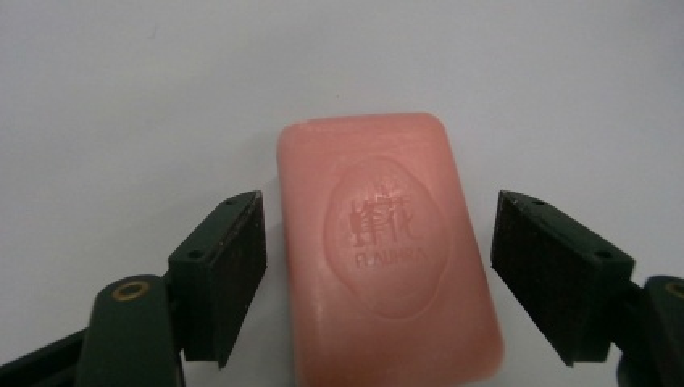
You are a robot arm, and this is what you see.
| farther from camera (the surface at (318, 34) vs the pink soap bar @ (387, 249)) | The surface at (318, 34) |
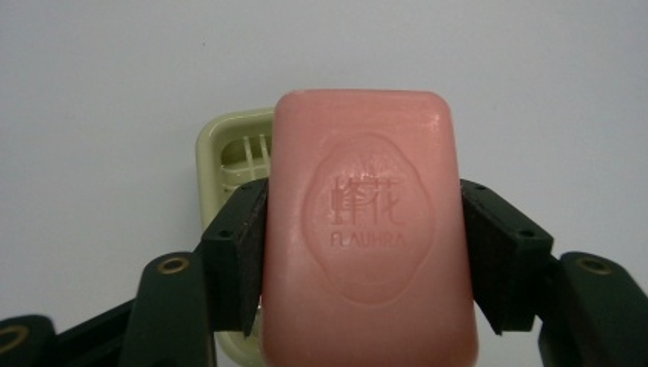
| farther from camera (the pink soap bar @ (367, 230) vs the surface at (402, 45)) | The surface at (402, 45) |
